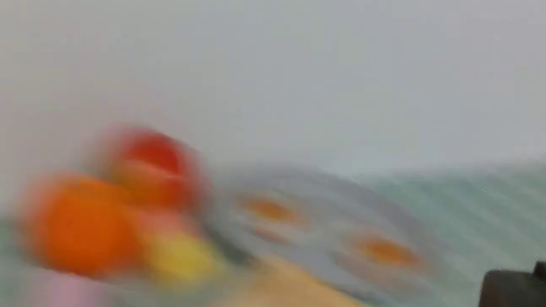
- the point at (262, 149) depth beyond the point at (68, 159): 9.7 centimetres
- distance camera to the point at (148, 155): 57.6 centimetres
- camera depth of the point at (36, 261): 53.7 centimetres
